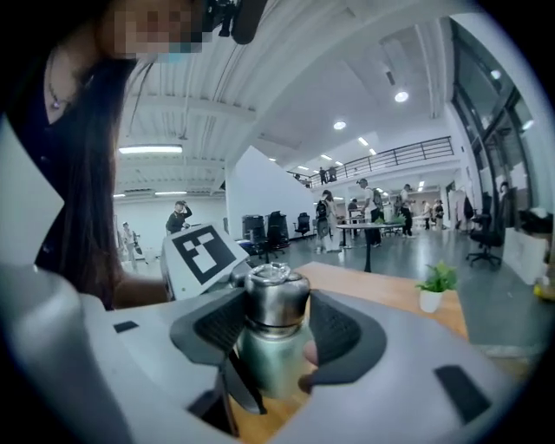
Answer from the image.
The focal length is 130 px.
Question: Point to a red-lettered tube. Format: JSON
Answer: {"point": null}

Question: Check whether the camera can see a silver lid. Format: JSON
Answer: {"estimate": true}

